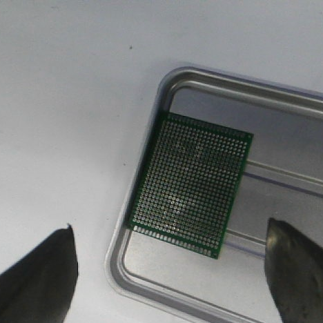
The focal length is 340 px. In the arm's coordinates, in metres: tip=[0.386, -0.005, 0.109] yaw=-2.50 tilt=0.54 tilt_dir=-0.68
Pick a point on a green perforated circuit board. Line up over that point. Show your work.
Green perforated circuit board: pixel (192, 183)
Spot straight below the gripper: (195, 233)
Gap right in the image ≈ -0.001 m
Gap up in the image ≈ 0.031 m
Image right, in the arm's axes = (cos(yaw), sin(yaw)) = (cos(-2.50), sin(-2.50)) = (-0.801, -0.598)
Image up, in the arm's axes = (-sin(yaw), cos(yaw)) = (0.598, -0.801)
Move = gap right × image right + gap up × image up = -0.001 × (-0.801, -0.598) + 0.031 × (0.598, -0.801) = (0.019, -0.024) m
Target = tip + move = (0.386, -0.005) + (0.019, -0.024) = (0.405, -0.029) m
Length of the move = √(0.019² + (-0.024)²) = 0.031 m
Lined up already (within 0.02 m)? 0.031 ≥ 0.02, so no
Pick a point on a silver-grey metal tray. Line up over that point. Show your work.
Silver-grey metal tray: pixel (277, 96)
Spot straight below the gripper: (195, 233)
Gap right in the image ≈ 0.054 m
Gap up in the image ≈ 0.083 m
Image right, in the arm's axes = (cos(yaw), sin(yaw)) = (cos(-2.50), sin(-2.50)) = (-0.801, -0.598)
Image up, in the arm's axes = (-sin(yaw), cos(yaw)) = (0.598, -0.801)
Move = gap right × image right + gap up × image up = 0.054 × (-0.801, -0.598) + 0.083 × (0.598, -0.801) = (0.006, -0.099) m
Target = tip + move = (0.386, -0.005) + (0.006, -0.099) = (0.392, -0.104) m
Length of the move = √(0.006² + (-0.099)²) = 0.099 m
Lined up already (within 0.02 m)? 0.099 ≥ 0.02, so no
